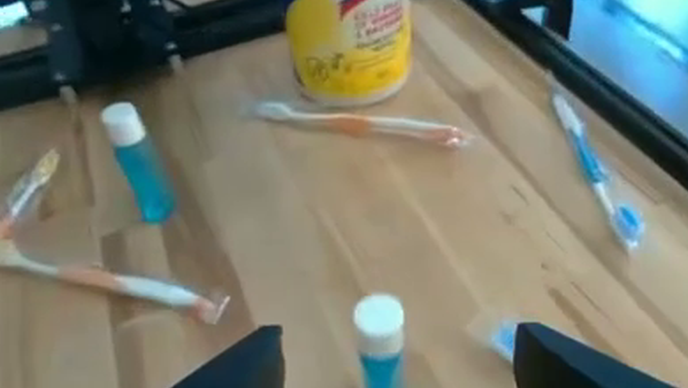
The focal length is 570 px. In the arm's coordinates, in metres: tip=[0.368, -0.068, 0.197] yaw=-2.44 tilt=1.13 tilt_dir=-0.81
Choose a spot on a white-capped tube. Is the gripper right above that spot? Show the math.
White-capped tube: at (379, 358)
Spot straight below the gripper: below the image
Gap right in the image ≈ -0.015 m
Gap up in the image ≈ 0.081 m
Image right, in the arm's axes = (cos(yaw), sin(yaw)) = (cos(-2.44), sin(-2.44)) = (-0.764, -0.645)
Image up, in the arm's axes = (-sin(yaw), cos(yaw)) = (0.645, -0.764)
Move = gap right × image right + gap up × image up = -0.015 × (-0.764, -0.645) + 0.081 × (0.645, -0.764) = (0.064, -0.052) m
Target = tip + move = (0.368, -0.068) + (0.064, -0.052) = (0.432, -0.120) m
Length of the move = √(0.064² + (-0.052)²) = 0.082 m
Lined up (within 0.02 m)? 0.082 ≥ 0.02, so no
